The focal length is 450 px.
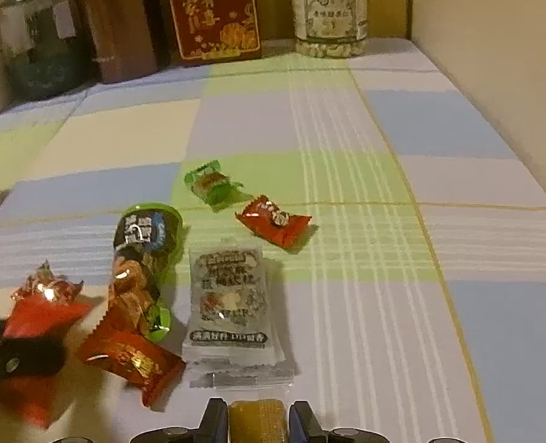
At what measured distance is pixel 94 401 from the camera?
0.659 feet

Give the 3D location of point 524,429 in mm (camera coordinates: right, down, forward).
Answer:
(117, 90, 172)

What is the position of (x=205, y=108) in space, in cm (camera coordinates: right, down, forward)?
(-7.0, -12.1, 47.3)

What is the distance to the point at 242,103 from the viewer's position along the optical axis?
476 millimetres

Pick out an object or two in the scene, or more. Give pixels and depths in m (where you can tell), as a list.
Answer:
- brown canister [117,11]: 0.536 m
- glass jar [40,41]
- red box [212,1]: 0.540 m
- clear wrapper [255,426]
- red packet [37,319]: 0.207 m

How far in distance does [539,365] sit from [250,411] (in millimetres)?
160

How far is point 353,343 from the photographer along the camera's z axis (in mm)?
221

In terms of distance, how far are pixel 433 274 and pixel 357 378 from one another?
0.086 m

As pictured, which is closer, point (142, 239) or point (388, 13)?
point (142, 239)

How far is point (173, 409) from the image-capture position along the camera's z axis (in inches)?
7.72

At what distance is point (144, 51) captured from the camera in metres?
0.578

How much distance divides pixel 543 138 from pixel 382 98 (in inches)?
7.27

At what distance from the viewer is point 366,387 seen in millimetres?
199

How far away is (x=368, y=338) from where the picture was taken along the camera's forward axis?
223 mm

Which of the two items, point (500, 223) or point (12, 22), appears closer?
point (500, 223)

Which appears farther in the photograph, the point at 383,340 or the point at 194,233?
the point at 194,233

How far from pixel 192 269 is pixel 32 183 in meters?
0.244

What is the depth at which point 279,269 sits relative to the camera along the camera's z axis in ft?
0.880
